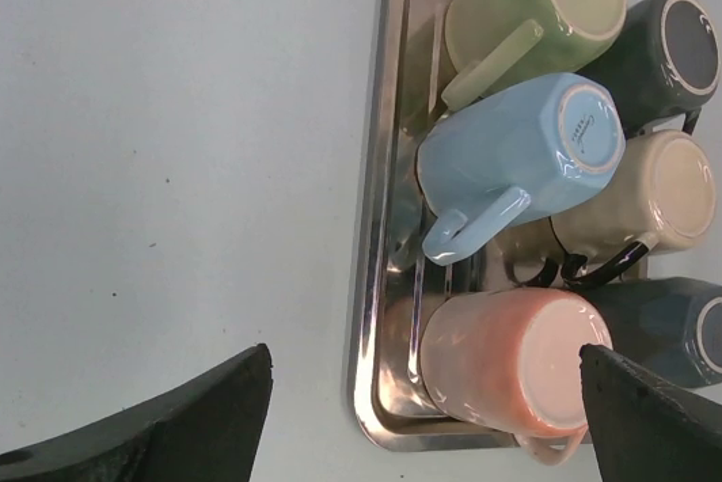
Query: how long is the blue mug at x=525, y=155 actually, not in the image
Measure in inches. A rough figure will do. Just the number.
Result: 5
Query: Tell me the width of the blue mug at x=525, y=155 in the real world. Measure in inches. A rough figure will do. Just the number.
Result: 3
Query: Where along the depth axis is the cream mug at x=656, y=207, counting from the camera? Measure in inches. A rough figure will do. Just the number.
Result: 13
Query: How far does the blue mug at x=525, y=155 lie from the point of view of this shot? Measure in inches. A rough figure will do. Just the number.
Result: 11
